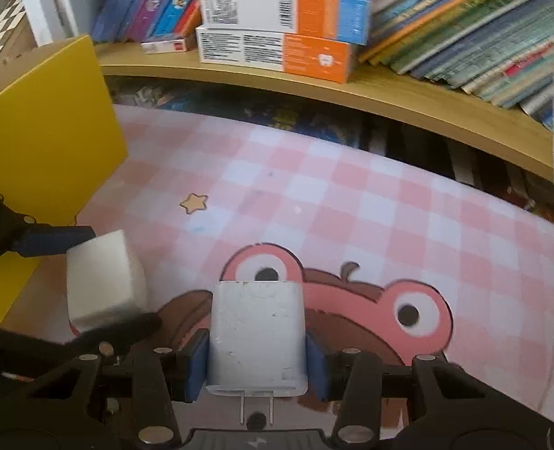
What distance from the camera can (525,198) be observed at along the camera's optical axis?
1.061 feet

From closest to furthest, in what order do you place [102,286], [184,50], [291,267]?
1. [102,286]
2. [291,267]
3. [184,50]

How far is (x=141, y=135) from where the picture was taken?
29.7 cm

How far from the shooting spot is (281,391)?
0.379ft

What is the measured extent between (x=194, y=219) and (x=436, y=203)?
17.9 centimetres

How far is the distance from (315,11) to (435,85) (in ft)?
0.44

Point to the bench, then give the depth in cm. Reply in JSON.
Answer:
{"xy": [357, 207], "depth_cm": 23.4}

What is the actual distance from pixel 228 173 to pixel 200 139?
54mm

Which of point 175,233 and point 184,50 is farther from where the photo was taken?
point 184,50

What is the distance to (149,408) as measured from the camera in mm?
60

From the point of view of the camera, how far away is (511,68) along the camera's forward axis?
0.774 feet

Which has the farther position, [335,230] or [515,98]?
[515,98]

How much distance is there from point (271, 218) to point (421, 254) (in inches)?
4.06

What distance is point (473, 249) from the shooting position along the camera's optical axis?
21.1 cm

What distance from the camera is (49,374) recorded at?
66 mm

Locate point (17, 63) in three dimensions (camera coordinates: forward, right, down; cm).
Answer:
(22.0, -23.5, -15.9)

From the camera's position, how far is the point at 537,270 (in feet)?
0.65

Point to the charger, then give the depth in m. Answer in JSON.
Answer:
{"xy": [257, 334], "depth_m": 0.127}

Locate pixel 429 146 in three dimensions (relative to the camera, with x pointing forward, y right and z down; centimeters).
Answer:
(39.8, 19.5, -10.4)
